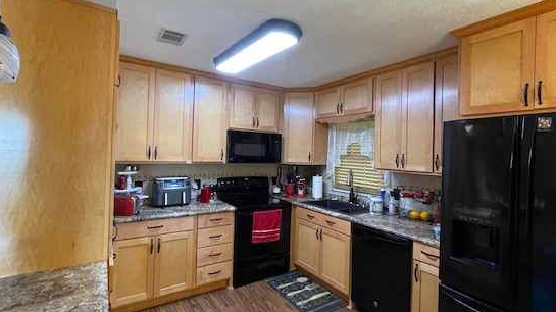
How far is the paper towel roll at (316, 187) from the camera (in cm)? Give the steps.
Endpoints: (317, 175), (317, 199)
Real size ≈ 32.0 cm
Size in the image = 199 - 175 = 24 px
Focal length ≈ 270 px
Depth = focal length × real size / size in the image = 270 × 32.0 / 24 = 360.0 cm
